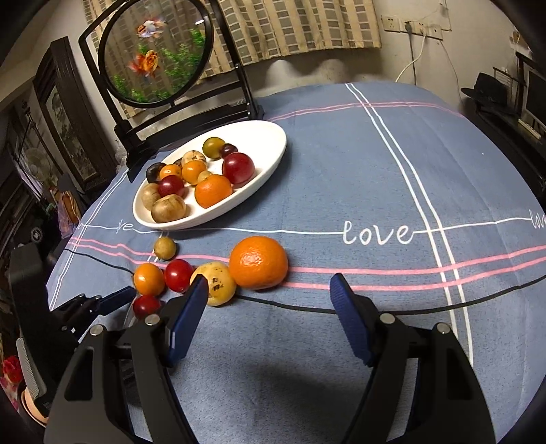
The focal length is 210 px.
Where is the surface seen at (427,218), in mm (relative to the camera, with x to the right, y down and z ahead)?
(146, -4, 155)

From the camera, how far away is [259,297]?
0.17 m

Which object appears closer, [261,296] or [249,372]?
[249,372]

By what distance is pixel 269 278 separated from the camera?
0.484 ft

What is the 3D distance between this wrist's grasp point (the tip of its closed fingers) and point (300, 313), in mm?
42

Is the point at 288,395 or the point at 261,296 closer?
the point at 288,395

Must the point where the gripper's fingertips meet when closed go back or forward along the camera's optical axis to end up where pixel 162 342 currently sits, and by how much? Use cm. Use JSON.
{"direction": "back", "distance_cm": 6.5}

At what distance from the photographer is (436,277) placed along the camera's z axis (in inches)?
4.81

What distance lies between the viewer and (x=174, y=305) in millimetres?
83

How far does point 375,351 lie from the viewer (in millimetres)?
60

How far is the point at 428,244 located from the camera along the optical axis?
5.59 inches

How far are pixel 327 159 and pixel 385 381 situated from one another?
24.9 cm

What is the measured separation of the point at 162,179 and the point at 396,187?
321mm

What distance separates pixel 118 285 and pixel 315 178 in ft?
0.94

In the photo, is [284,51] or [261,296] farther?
[284,51]

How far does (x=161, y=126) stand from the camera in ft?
3.62

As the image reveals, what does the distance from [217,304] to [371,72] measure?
3.589ft

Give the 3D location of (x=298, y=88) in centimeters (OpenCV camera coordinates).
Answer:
(7.7, -37.3, 49.2)

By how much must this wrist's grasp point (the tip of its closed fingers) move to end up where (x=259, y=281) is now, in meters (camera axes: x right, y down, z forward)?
(-0.009, 0.006, 0.019)

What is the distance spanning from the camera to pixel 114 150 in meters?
1.22

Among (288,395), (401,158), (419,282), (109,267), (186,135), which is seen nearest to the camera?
(288,395)

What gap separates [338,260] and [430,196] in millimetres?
122

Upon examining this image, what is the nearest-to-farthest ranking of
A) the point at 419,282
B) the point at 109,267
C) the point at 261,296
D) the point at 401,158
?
the point at 419,282 → the point at 261,296 → the point at 401,158 → the point at 109,267

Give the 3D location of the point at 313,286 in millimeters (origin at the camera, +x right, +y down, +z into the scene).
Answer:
(34, 50, 157)

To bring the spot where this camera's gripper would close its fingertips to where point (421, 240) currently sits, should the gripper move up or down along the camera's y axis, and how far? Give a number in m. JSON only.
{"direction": "up", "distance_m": 0.021}

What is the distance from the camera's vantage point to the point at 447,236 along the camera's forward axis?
13.6 cm

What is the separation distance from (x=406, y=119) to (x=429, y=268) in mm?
261
